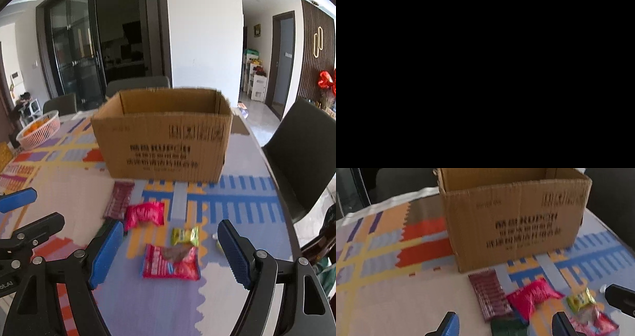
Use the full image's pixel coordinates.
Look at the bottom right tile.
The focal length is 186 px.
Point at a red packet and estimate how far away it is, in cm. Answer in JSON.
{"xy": [594, 325], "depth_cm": 23.0}
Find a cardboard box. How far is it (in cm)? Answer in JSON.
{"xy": [514, 219], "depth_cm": 26.8}
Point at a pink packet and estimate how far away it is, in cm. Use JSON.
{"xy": [533, 297], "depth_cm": 25.5}
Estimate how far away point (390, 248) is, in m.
0.373
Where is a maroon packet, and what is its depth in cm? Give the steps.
Pixel: (490, 297)
Endpoints: (477, 298), (502, 288)
Size in the image = sqrt((502 - 477)^2 + (298 - 288)^2) = 27 px
Real size: about 4.2 cm
Distance from the camera = focal length * real size / size in the image = 186 * 4.2 / 27 = 28.9 cm
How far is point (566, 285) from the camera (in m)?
0.301
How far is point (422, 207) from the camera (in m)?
0.505
